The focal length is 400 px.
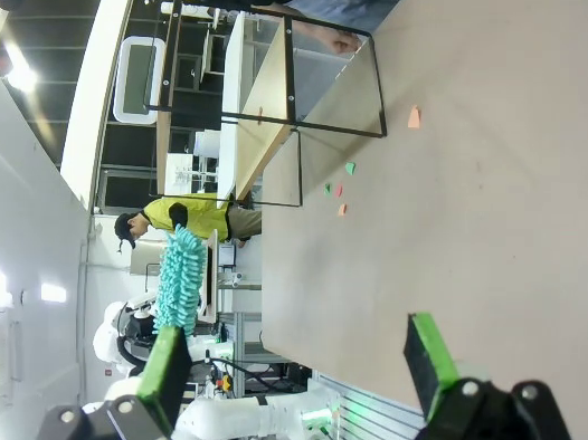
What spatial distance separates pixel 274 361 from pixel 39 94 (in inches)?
188.64

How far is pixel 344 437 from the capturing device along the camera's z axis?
93.5 cm

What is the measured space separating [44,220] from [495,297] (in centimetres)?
429.4

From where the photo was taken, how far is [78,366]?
4.58m

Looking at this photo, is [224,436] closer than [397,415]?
No

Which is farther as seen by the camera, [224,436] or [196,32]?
[196,32]

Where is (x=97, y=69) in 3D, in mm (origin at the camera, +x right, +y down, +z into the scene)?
(-2688, -2084, 4805)

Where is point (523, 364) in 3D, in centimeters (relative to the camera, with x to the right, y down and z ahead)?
(22.0, 13.7, 32.2)

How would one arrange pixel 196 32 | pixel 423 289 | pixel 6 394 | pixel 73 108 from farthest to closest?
pixel 73 108
pixel 196 32
pixel 6 394
pixel 423 289

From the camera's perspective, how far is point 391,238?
1.891ft

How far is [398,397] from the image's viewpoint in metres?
0.52

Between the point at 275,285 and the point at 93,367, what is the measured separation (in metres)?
4.80

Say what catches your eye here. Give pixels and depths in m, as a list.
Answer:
- shelf [291,77]: 0.571 m

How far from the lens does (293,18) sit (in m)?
0.62

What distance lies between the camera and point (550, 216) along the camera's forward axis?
1.013 ft

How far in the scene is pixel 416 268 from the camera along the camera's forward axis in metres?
0.51

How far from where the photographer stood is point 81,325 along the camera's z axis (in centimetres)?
467.2

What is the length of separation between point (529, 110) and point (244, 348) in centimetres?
239.7
